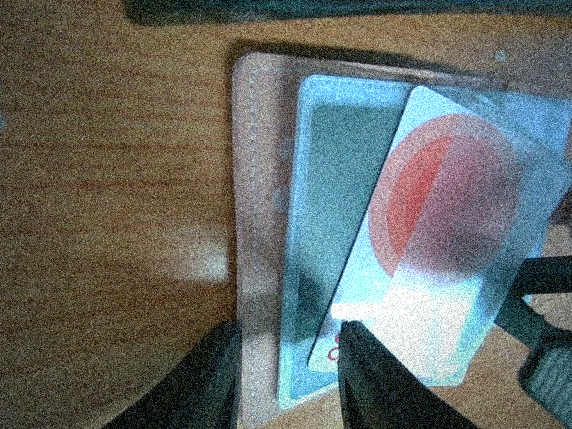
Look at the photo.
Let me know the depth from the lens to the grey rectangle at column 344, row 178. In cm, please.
9 cm
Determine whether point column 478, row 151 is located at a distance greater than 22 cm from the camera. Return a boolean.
false
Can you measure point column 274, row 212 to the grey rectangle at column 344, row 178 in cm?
2 cm
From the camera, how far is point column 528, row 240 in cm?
12 cm
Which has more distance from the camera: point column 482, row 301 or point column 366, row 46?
point column 482, row 301
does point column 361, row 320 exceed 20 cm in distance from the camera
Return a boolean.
false
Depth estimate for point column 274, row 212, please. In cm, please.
9 cm
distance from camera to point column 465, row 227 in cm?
11 cm
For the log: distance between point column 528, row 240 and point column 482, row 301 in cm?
3 cm
